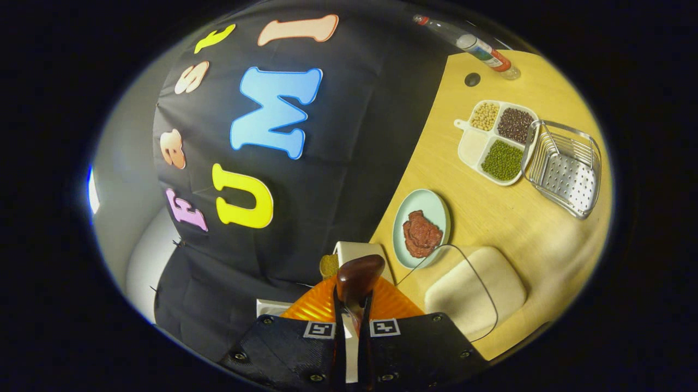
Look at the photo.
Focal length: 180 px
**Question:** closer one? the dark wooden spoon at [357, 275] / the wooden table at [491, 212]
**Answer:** The dark wooden spoon.

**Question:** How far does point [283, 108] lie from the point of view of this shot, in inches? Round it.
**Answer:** 17 in.

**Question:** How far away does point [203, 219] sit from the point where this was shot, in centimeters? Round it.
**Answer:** 66 cm.

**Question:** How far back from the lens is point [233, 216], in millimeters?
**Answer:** 660 mm.

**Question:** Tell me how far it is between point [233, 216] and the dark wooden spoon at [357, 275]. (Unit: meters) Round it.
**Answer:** 0.78 m.

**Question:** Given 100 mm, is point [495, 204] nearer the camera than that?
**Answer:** No.

